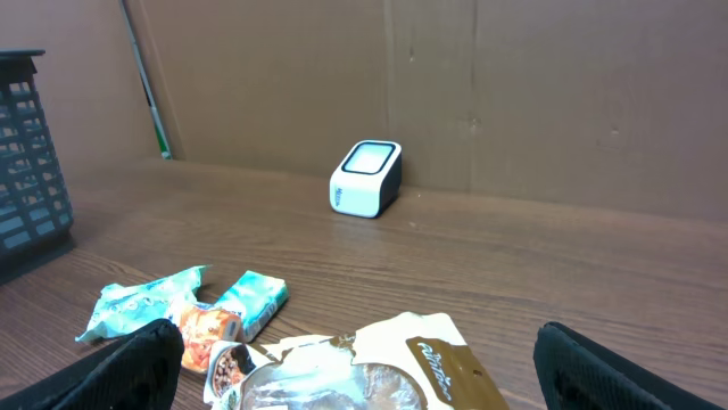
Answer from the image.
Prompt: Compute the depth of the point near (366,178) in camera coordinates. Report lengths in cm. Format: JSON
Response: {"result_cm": 56.3}

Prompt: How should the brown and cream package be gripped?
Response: Gently, without crushing it.

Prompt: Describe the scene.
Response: A wooden-looking surface holds several crinkly packages, including a brown and cream one at the front and teal ones to the left. A small white device with a dark-edged top sits further back, in front of a plain brown backdrop. Part of a dark basket shows at the left, and two black gripper fingers reach in from the bottom.

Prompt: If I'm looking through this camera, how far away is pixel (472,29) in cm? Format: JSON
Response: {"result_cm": 53.4}

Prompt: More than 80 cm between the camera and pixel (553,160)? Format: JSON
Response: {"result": false}

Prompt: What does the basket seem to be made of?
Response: Plastic.

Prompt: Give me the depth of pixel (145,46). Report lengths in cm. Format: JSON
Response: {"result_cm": 88.8}

